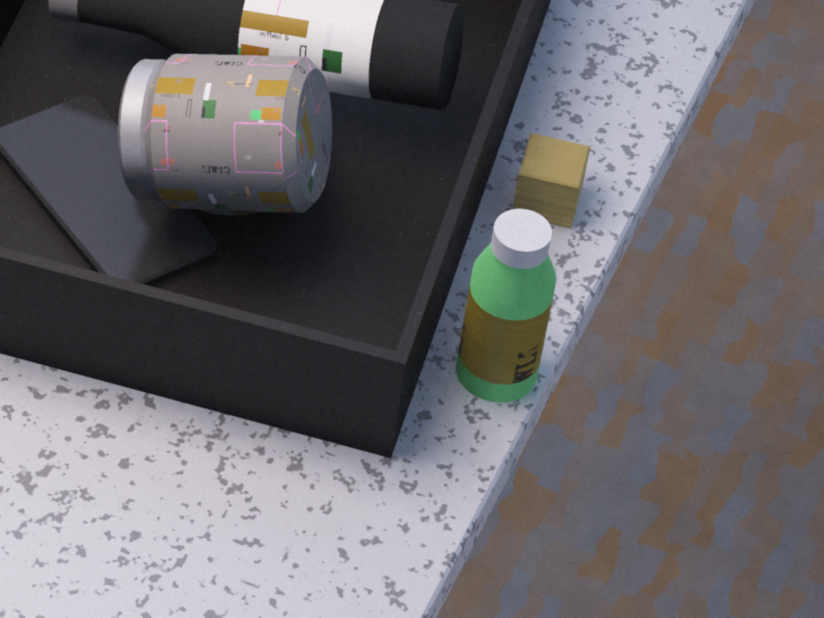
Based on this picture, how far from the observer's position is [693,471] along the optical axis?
2902 mm

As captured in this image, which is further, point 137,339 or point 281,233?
point 281,233

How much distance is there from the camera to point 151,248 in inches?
67.71

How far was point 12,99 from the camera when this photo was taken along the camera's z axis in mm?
1797

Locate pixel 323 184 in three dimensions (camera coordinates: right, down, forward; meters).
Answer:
(-0.048, -0.067, 1.696)

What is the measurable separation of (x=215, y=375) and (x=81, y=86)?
9.86 inches

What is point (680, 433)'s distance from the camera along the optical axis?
9.615 feet

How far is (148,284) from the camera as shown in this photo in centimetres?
170.8

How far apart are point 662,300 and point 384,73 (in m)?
1.331

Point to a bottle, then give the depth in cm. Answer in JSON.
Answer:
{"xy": [507, 309], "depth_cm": 163.2}

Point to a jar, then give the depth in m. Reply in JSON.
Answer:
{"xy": [226, 132], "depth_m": 1.644}

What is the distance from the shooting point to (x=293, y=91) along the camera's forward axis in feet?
5.395

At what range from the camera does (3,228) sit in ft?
5.674

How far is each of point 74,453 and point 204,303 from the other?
0.348 ft

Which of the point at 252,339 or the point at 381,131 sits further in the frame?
the point at 381,131

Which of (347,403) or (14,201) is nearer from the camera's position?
(347,403)

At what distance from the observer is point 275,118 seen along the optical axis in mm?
1638

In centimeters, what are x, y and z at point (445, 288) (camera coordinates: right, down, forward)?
(1.8, -1.1, 170.7)

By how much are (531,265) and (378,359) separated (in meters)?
0.094
